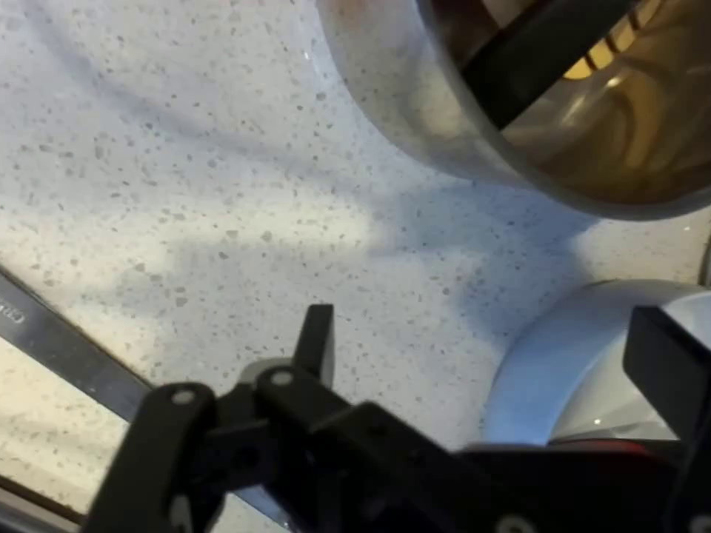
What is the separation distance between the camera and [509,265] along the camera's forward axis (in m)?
0.277

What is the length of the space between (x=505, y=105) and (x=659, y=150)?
0.074 metres

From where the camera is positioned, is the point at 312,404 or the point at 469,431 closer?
the point at 312,404

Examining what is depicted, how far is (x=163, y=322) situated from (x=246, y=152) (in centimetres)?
7.7

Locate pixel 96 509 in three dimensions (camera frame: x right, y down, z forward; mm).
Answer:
(-38, 36, 82)

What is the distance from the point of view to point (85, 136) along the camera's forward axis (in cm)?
20.3

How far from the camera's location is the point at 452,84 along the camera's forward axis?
14.4 centimetres

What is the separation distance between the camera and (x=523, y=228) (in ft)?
0.904

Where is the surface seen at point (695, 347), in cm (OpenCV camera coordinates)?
(8.2, 2.0, 12.8)

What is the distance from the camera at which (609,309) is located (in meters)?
0.257

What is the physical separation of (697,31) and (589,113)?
0.180 feet

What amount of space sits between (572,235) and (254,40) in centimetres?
18.6

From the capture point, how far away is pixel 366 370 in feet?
0.855

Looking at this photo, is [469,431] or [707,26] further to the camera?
[469,431]

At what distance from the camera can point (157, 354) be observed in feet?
0.743

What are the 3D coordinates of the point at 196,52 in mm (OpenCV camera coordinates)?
(-60, -81, 209)

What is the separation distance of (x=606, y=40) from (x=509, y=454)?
9.40 inches

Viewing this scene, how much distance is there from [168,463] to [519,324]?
0.229m

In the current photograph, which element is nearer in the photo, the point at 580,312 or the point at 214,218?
the point at 214,218

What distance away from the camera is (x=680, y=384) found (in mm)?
130

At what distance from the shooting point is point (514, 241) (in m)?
0.275

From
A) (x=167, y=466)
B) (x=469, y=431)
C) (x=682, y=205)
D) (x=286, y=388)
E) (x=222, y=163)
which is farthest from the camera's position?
(x=469, y=431)

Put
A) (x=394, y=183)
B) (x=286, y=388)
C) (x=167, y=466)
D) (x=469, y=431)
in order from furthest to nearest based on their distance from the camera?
(x=469, y=431)
(x=394, y=183)
(x=286, y=388)
(x=167, y=466)
